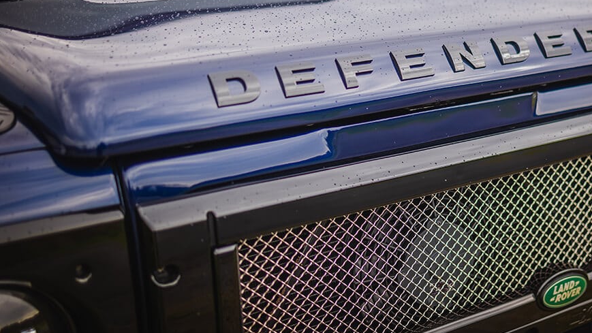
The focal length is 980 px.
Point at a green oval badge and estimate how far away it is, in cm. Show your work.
Location: (563, 289)
Endpoints: (539, 302), (586, 277)
Span in the image = sqrt((586 - 539)**2 + (302 - 277)**2) = 53 px
Physical span ~ 8.9 cm
Distance from the camera = focal length * physical span / span in the image = 980 * 8.9 / 53 = 164.6 cm
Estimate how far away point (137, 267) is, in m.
1.353
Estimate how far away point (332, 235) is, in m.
1.463
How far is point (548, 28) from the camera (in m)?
1.623
